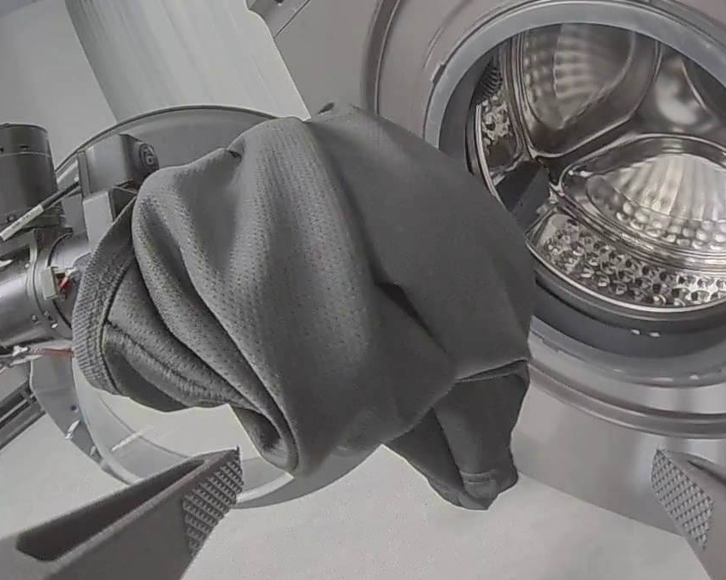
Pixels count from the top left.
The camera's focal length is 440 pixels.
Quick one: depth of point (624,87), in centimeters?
roughly 44.8 centimeters
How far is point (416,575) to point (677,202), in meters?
roughly 0.654 meters
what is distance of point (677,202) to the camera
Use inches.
roughly 19.3 inches
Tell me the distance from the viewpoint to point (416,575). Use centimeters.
roughly 61.4 centimeters
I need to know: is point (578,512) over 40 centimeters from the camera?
yes
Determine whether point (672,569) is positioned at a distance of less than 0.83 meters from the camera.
yes
